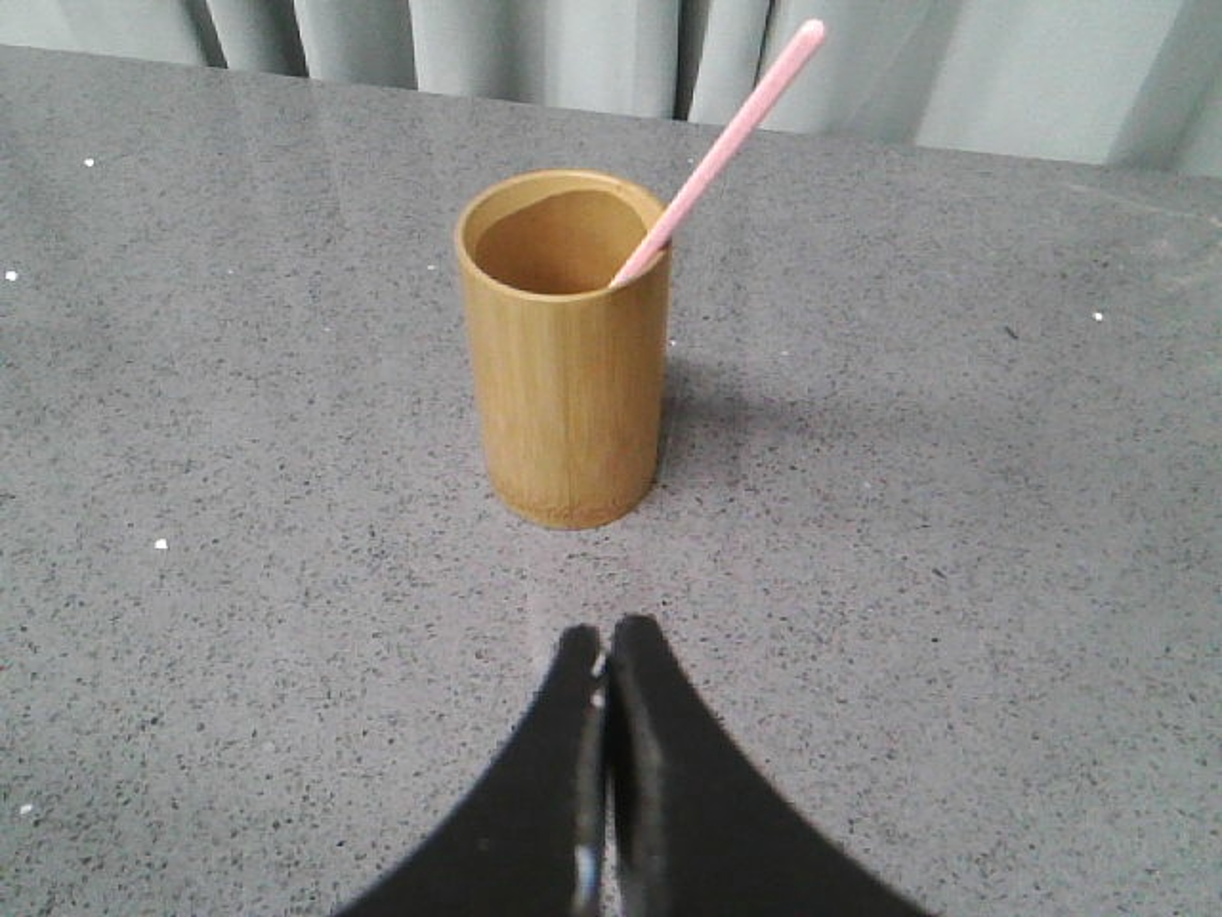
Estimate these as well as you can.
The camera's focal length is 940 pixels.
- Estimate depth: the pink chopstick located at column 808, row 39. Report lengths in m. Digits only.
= 0.270
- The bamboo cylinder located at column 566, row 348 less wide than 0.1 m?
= yes
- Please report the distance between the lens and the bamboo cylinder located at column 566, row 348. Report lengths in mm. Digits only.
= 329
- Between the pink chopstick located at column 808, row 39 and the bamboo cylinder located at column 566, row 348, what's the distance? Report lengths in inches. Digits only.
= 4.9
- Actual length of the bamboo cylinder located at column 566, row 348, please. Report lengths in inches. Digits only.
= 5.8
